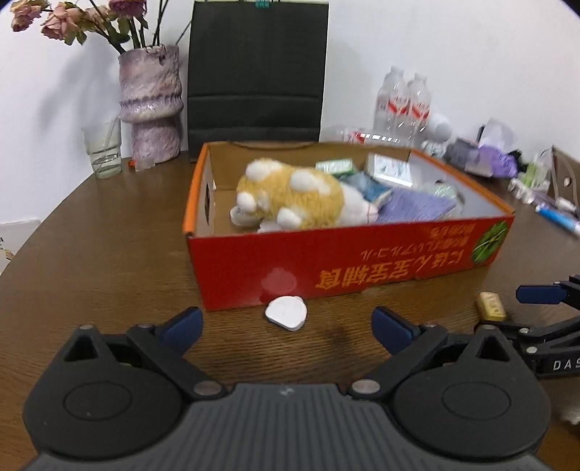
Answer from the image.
How wide is the white case from the gripper's point of view (inches)? Reply in plain English.

I'd say 1.2in.

Depth comparison between the black bag and the white case: which is farther? Reply in plain English.

The black bag is further away.

Out of the plush toy and the vase, which one is the farther away? Reply in plain English.

The vase is further.

